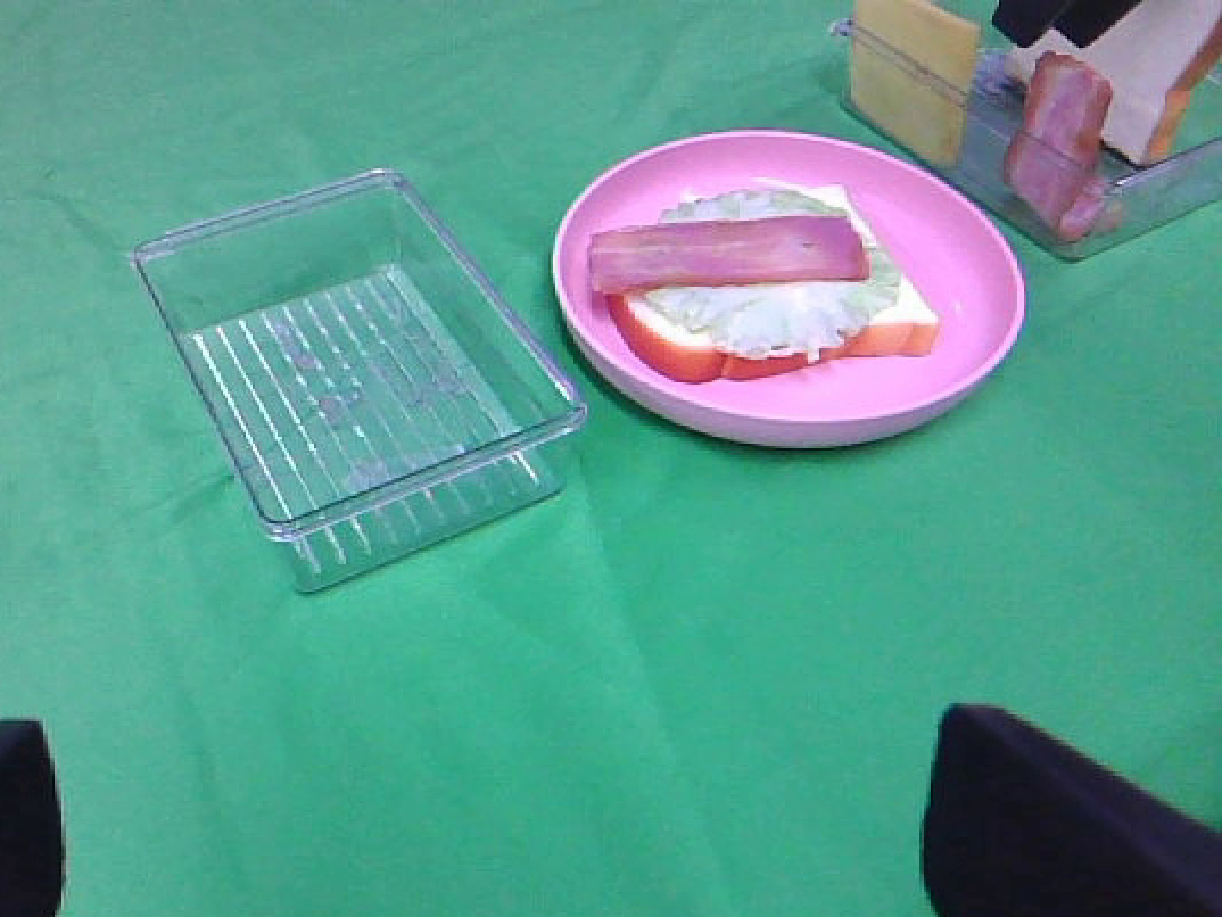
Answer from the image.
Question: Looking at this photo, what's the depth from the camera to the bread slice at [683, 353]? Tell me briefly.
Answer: Approximately 49.8 cm.

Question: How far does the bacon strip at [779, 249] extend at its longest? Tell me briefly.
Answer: Around 12.7 cm long.

